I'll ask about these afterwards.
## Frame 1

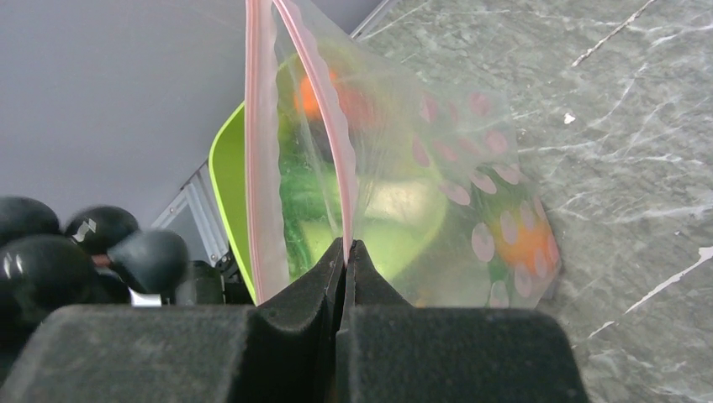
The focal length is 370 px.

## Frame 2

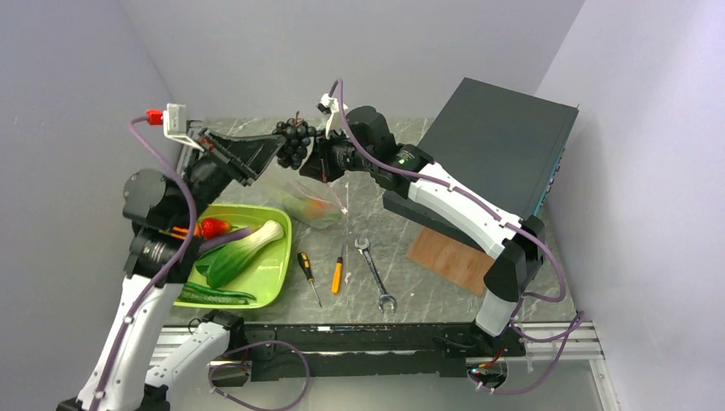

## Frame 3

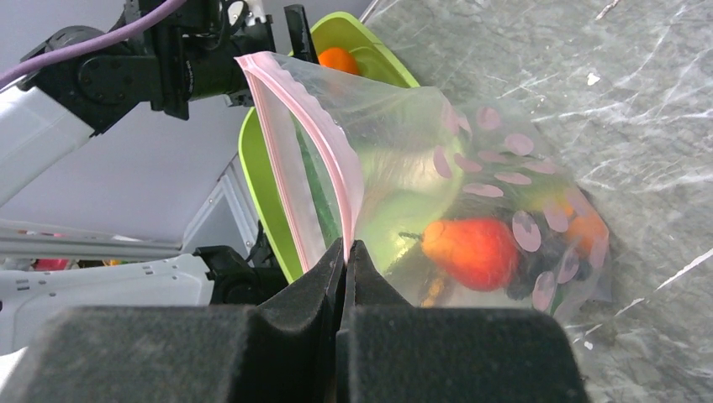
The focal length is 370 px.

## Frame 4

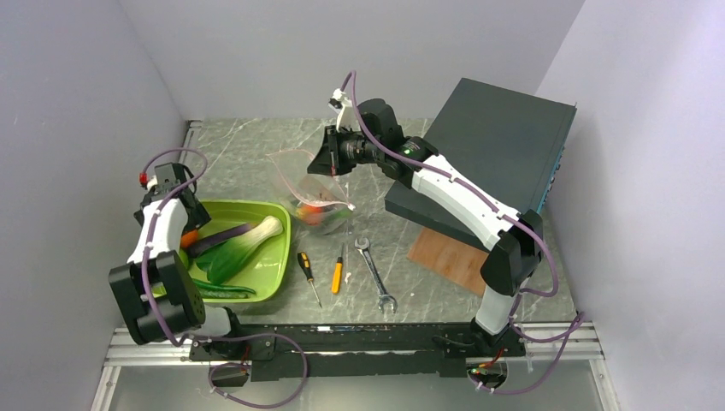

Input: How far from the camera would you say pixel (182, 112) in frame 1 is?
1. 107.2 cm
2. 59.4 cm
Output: 2.
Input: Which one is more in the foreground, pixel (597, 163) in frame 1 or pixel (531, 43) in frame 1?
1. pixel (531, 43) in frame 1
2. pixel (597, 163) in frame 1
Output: 2.
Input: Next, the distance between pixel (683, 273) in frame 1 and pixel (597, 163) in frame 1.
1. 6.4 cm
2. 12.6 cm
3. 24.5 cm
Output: 2.
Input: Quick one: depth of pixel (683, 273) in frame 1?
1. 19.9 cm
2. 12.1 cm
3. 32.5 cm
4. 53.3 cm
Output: 3.
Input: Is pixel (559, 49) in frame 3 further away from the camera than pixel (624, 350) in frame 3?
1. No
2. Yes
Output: 2.
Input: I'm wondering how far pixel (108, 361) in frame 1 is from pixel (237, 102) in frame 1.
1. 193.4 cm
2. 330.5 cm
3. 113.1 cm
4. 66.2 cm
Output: 4.
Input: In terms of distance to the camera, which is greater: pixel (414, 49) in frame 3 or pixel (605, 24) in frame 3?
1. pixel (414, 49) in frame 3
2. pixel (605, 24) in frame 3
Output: 1.
